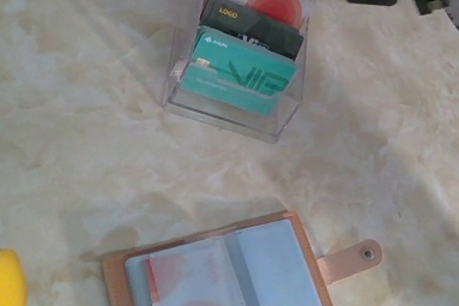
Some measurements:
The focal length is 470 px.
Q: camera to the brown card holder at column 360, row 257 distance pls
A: Its depth is about 371 mm.
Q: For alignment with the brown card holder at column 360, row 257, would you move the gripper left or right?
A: Looks like right.
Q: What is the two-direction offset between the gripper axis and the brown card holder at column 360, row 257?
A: You'd move 81 mm to the right and 199 mm down.
